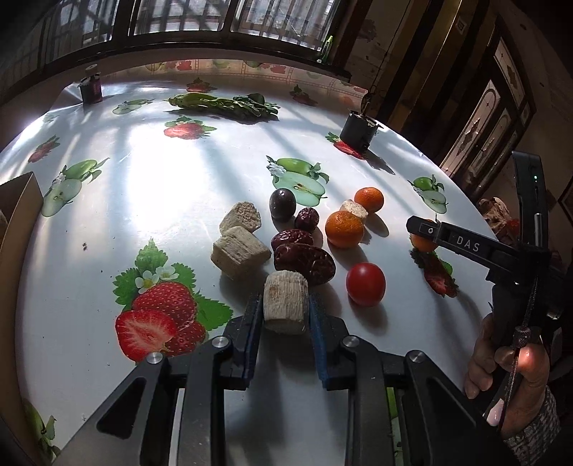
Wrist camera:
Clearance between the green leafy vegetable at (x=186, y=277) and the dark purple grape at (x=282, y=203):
3.1 in
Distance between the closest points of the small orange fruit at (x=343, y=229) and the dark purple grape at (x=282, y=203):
1.1 in
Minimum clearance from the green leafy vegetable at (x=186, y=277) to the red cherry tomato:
4.0 in
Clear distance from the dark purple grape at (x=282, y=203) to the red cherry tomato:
2.6 in
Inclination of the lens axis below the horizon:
46 degrees
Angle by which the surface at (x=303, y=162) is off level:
0 degrees
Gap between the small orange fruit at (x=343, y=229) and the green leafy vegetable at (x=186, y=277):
4.2 in
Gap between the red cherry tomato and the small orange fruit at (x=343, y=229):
1.1 in
